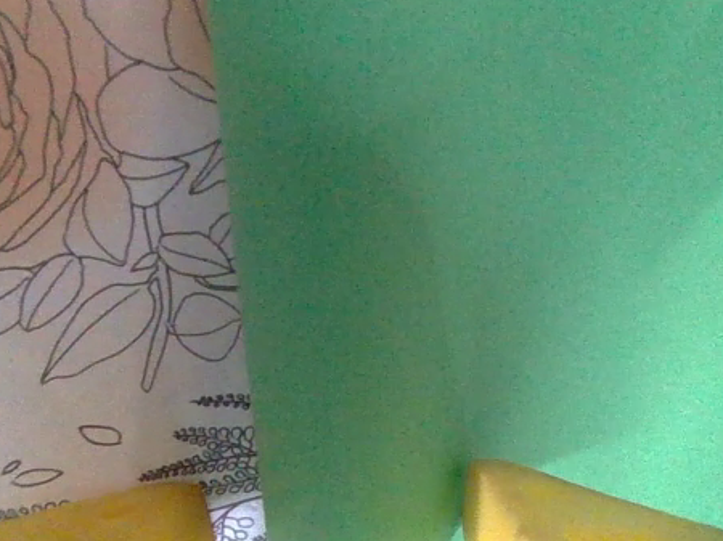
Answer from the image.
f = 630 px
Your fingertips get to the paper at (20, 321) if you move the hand 4 centimetres left, 3 centimetres up and 0 centimetres back.
